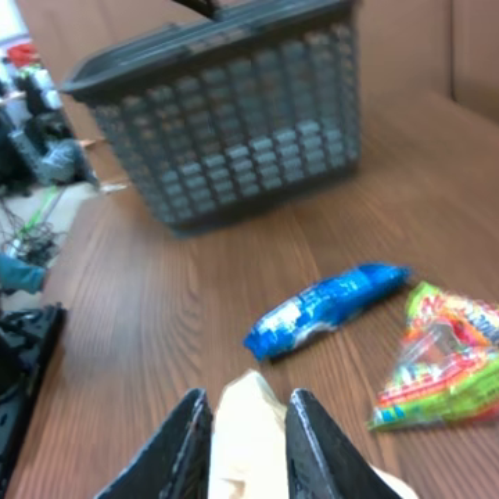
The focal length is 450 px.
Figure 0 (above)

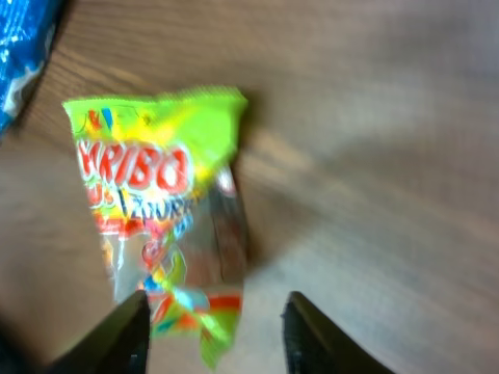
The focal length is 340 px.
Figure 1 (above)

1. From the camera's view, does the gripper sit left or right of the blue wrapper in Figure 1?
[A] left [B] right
B
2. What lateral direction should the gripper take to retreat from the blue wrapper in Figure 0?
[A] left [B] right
A
